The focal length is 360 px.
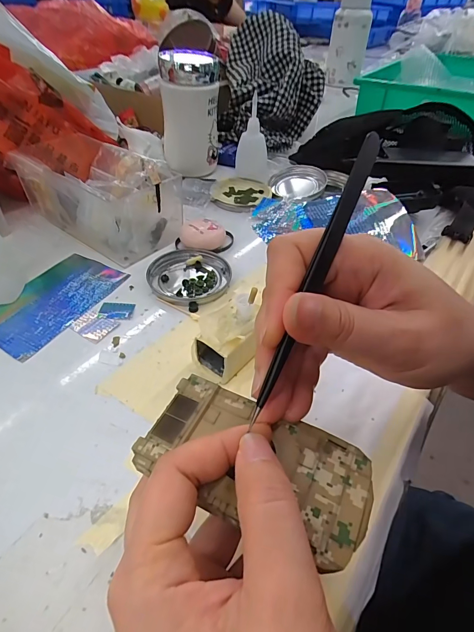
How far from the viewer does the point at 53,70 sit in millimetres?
392

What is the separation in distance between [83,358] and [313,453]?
0.641 feet

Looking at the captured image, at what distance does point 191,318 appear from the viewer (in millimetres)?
313

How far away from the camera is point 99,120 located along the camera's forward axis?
1.524 ft

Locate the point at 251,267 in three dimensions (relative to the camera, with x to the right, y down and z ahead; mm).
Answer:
(15, -51, 382)

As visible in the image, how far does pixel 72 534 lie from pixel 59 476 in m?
0.035

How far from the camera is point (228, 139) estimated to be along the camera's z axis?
579 millimetres

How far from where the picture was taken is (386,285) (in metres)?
0.156

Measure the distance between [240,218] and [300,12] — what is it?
1.802 metres

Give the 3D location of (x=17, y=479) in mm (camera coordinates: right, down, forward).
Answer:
(-129, 96, 212)

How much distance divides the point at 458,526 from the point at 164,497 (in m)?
0.344

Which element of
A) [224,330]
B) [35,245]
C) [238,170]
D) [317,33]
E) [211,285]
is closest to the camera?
[224,330]

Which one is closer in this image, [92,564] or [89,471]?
[92,564]

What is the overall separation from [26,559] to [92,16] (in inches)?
33.89

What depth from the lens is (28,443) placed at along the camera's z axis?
22.8 centimetres

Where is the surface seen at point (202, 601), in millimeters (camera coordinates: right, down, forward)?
(-10, 86, 109)

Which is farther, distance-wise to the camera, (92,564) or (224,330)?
(224,330)

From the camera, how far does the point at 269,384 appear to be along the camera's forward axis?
15.0cm

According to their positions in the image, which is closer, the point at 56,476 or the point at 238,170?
the point at 56,476

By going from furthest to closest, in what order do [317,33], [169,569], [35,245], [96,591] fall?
1. [317,33]
2. [35,245]
3. [96,591]
4. [169,569]

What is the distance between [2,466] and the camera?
217mm

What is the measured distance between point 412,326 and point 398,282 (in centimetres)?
2.0

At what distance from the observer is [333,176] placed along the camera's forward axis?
537 mm
